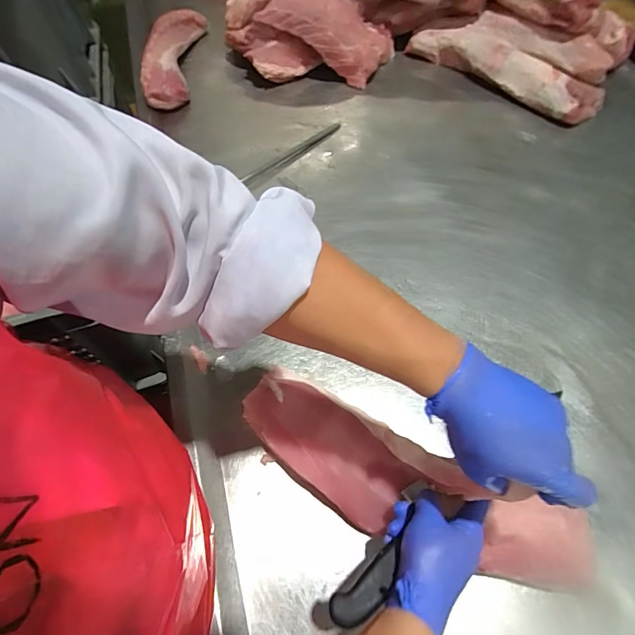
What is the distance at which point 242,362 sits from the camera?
60.4cm

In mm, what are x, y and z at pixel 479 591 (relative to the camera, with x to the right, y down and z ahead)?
(183, 308, 450)

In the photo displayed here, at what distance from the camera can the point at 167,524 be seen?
283mm

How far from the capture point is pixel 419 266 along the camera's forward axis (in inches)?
27.14

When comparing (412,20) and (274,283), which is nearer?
(274,283)

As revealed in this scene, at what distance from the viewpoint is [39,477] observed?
0.21 m

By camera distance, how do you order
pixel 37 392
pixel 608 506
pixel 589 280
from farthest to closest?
1. pixel 589 280
2. pixel 608 506
3. pixel 37 392

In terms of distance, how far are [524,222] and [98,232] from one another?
0.74 m

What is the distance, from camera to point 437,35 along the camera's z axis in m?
1.01

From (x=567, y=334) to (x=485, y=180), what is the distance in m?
0.36

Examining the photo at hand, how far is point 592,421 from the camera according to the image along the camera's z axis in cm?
54.4

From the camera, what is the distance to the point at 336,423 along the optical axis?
1.610 feet

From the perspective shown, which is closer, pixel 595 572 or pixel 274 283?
pixel 274 283

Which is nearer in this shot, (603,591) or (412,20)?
(603,591)

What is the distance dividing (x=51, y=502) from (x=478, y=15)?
52.03 inches

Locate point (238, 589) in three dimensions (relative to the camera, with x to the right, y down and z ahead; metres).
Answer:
(-0.089, 0.304, 0.446)

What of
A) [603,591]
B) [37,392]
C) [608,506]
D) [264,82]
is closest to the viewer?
[37,392]

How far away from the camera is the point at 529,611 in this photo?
0.44 m

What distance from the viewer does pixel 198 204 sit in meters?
0.27

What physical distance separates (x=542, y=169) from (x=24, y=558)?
968mm

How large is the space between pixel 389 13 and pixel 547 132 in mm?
510

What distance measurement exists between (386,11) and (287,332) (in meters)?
1.07

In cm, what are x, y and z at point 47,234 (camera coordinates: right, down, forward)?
(-14.3, -4.4, 21.2)
